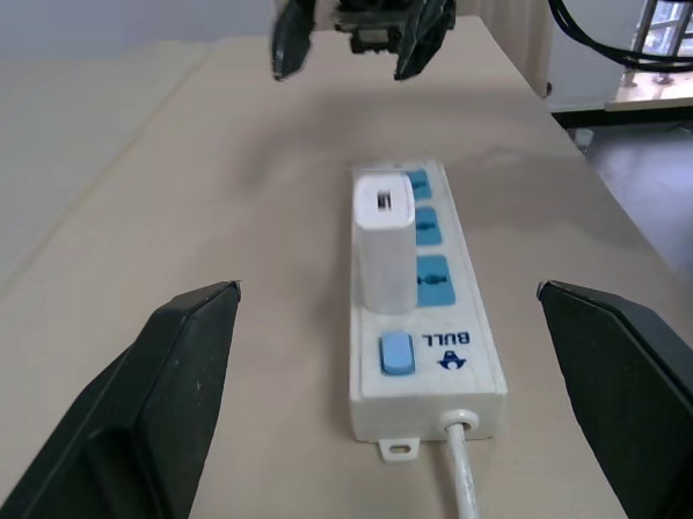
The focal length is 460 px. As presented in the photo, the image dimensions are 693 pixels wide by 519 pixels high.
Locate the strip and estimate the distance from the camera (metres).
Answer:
(424, 355), 0.181 metres

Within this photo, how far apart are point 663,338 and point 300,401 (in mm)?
167

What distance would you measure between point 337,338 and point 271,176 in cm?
17.5

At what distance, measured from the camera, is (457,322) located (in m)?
0.190

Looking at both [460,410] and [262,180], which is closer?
[460,410]

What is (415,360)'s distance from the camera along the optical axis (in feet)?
0.589

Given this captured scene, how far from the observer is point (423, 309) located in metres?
0.198

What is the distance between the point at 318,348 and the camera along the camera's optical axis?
233 mm

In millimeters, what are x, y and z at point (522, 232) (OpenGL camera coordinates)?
(110, 17, -286)

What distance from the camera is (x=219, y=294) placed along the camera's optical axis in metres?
0.091

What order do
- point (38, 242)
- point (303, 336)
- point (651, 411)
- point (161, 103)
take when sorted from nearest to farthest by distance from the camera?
point (651, 411) < point (303, 336) < point (38, 242) < point (161, 103)

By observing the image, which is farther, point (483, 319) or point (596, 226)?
point (596, 226)

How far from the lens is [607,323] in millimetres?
77

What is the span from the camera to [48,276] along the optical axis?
0.297 meters

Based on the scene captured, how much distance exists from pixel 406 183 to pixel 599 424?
125 mm

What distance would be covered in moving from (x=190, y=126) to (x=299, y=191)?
0.607 feet

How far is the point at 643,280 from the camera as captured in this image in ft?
0.817

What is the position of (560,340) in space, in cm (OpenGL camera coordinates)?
(4.5, -1.7, -9.5)
